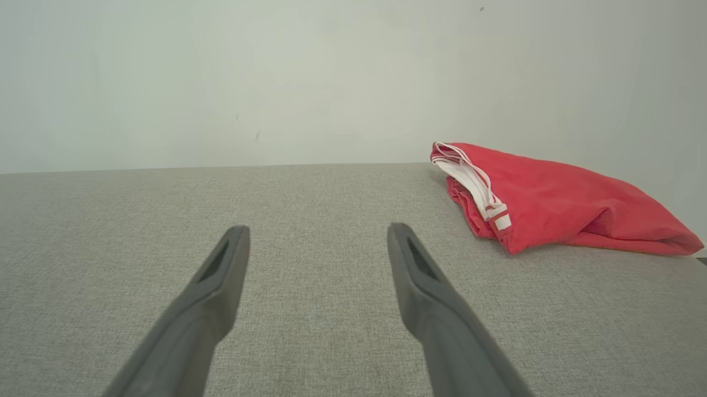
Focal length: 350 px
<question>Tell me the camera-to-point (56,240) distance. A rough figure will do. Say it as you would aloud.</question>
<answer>Thirty centimetres</answer>
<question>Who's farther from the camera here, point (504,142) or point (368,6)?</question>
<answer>Point (504,142)</answer>
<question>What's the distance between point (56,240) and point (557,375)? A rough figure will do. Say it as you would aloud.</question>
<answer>Forty-two centimetres</answer>
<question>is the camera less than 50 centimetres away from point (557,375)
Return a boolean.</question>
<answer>True</answer>
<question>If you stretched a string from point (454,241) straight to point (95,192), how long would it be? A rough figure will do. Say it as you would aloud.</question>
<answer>Forty-one centimetres</answer>
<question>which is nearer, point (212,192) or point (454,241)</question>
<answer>Point (454,241)</answer>
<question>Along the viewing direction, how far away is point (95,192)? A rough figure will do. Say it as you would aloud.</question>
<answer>Forty centimetres</answer>
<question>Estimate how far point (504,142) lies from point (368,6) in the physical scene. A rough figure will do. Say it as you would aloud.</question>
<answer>Thirty-four centimetres</answer>
